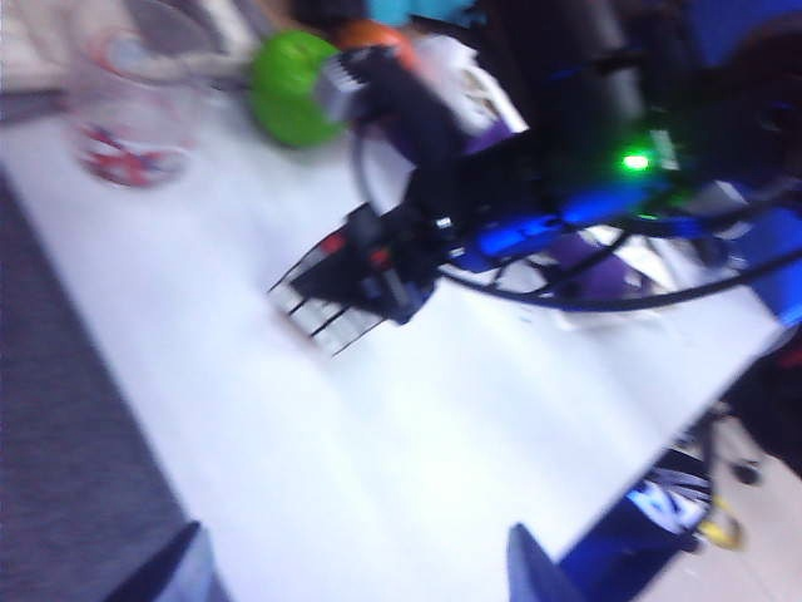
sideways move to the green apple at pixel x=288, y=62	left 3 inches
Wrist image vertical direction from the gripper axis for the green apple at pixel x=288, y=62	up
jaw tips to the green apple at pixel x=288, y=62 forward along the tool axis	15 inches
